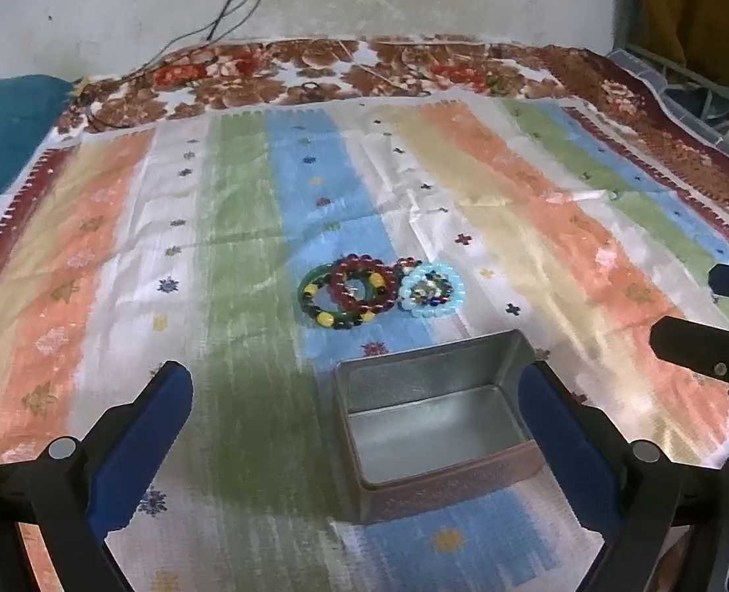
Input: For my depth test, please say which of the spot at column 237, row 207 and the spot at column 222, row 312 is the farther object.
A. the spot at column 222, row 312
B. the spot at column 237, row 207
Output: B
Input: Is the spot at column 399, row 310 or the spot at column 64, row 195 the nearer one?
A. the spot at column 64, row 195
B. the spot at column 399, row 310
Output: B
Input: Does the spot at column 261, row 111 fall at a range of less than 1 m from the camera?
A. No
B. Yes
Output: B
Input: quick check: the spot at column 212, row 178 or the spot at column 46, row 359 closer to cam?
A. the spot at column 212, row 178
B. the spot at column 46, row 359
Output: B
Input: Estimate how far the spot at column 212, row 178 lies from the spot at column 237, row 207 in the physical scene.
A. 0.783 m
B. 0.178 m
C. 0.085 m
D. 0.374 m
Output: C
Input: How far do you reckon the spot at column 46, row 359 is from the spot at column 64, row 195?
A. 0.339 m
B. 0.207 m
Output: A
